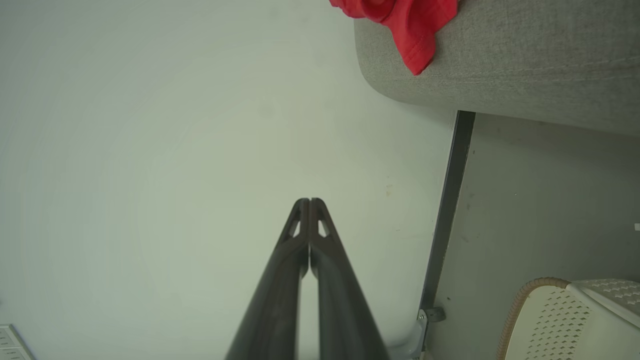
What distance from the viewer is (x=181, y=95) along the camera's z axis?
0.48 m

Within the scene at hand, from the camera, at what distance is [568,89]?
0.468ft

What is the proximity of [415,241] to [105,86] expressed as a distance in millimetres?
823

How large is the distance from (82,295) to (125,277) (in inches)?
5.28

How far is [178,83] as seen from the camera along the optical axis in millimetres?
468

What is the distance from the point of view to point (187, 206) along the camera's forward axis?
0.59 metres

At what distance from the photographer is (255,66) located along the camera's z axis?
1.540ft

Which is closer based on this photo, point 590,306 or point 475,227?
point 590,306

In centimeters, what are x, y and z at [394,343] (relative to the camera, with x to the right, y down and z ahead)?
(27.8, 53.3, 90.2)

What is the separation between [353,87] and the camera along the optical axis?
50.8 centimetres

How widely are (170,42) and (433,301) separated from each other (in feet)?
3.32

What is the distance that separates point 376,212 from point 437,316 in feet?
1.44

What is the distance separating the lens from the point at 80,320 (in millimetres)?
675

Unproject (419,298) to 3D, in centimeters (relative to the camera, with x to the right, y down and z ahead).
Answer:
(34.1, 33.4, 83.6)

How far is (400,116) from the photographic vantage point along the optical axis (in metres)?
0.55

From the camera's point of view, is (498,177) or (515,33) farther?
(498,177)

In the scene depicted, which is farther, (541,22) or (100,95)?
(100,95)

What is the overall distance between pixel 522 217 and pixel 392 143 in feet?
1.04

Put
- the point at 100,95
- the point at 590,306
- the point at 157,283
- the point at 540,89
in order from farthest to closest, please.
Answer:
the point at 157,283, the point at 100,95, the point at 590,306, the point at 540,89

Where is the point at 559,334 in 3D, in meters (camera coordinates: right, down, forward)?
(0.356, 0.198, 0.342)

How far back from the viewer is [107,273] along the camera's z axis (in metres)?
0.64

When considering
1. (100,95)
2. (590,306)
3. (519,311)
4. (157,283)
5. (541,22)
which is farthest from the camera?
(157,283)

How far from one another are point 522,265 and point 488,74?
50.3cm
